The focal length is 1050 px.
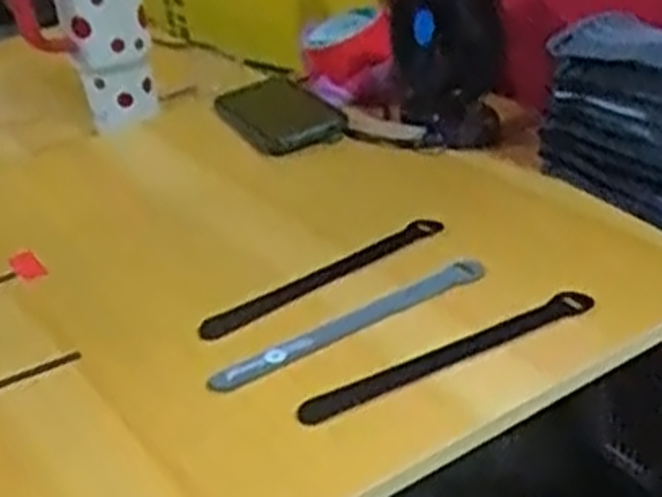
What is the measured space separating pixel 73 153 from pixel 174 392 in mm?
648

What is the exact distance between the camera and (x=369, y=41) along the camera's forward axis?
1249 millimetres

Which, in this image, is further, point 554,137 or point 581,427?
point 581,427

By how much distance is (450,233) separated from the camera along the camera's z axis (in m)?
0.83

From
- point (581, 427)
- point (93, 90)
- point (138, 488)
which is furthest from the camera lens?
point (93, 90)

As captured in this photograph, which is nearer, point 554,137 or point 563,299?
point 563,299

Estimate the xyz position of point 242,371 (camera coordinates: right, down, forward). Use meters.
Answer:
(-0.055, 0.076, 0.662)

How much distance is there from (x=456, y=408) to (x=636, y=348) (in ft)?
0.39

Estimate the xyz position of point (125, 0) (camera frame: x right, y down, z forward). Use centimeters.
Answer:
(-26.6, -32.2, 140.2)

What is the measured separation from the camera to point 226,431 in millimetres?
637

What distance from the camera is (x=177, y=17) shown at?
2355 mm

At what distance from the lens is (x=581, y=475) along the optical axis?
1.21m

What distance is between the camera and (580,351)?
648 mm

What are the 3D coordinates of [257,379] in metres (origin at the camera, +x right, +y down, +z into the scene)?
(-0.046, 0.081, 0.658)

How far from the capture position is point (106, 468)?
0.65 m

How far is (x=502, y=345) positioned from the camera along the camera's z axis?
0.65m

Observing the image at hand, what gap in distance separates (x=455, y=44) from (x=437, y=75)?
0.04 m

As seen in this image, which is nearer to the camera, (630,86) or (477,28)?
(630,86)

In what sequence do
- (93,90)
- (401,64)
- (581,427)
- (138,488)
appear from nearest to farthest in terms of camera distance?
(138,488) < (401,64) < (581,427) < (93,90)

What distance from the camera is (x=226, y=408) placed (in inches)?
25.46

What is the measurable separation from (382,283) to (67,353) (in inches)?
8.60

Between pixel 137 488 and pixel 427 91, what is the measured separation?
0.55 metres

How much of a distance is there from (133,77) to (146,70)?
18 millimetres
